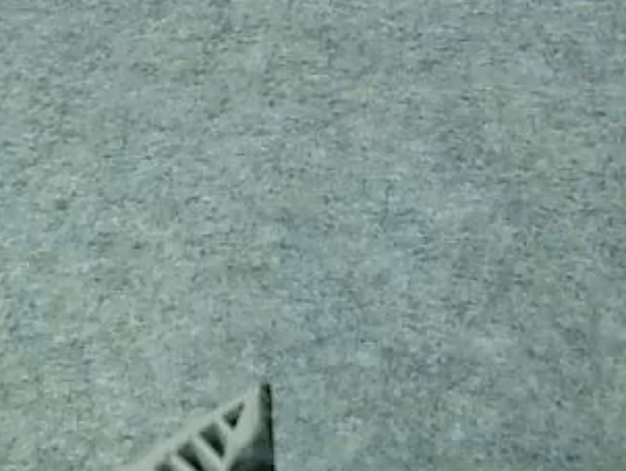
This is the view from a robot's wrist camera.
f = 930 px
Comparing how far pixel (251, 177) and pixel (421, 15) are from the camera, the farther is pixel (421, 15).
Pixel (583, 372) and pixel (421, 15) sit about 14.4 centimeters from each other.
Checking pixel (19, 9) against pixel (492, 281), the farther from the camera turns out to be pixel (19, 9).
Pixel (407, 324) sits 24.6 centimeters from the camera.
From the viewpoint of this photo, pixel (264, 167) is 28.1 centimeters away.
